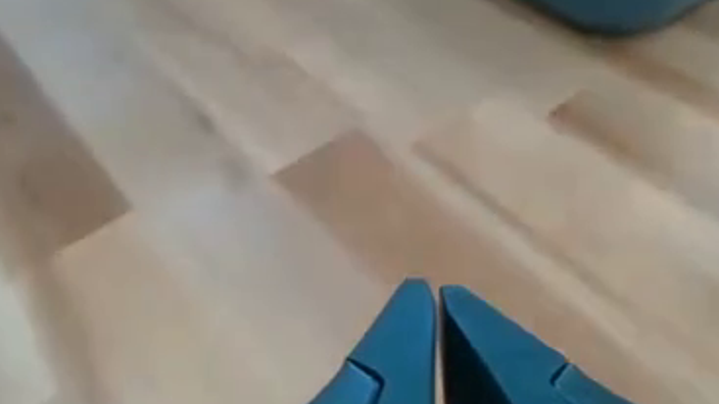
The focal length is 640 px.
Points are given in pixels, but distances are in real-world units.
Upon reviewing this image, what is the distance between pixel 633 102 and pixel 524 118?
0.141ft

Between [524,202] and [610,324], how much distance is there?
0.05 m

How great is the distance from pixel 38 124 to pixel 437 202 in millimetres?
170

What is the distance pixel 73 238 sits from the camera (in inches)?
8.67

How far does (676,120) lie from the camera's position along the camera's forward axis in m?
0.23

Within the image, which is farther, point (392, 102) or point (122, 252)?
point (392, 102)

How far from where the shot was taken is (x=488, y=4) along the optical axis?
0.29 meters

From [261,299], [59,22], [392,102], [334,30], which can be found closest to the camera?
[261,299]

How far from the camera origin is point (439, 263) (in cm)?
19.6

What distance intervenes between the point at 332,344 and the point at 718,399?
10.2cm

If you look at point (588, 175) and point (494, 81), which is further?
point (494, 81)

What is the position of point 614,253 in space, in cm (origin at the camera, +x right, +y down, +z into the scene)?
(7.8, 1.6, 19.1)

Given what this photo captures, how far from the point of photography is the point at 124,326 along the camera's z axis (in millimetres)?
193

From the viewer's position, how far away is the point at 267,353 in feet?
0.59

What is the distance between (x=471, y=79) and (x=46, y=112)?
178 millimetres

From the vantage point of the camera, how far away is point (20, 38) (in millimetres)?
317

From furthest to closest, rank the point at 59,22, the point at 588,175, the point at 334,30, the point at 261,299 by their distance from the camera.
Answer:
the point at 59,22
the point at 334,30
the point at 588,175
the point at 261,299

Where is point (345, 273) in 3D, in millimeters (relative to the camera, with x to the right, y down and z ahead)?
(-4, 22, 197)

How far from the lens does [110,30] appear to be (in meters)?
0.31

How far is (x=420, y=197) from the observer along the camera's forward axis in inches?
8.50

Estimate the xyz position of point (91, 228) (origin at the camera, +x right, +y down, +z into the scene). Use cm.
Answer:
(-9.2, 0.9, 22.2)

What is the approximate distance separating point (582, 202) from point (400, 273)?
65 millimetres

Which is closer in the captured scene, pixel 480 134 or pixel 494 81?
pixel 480 134
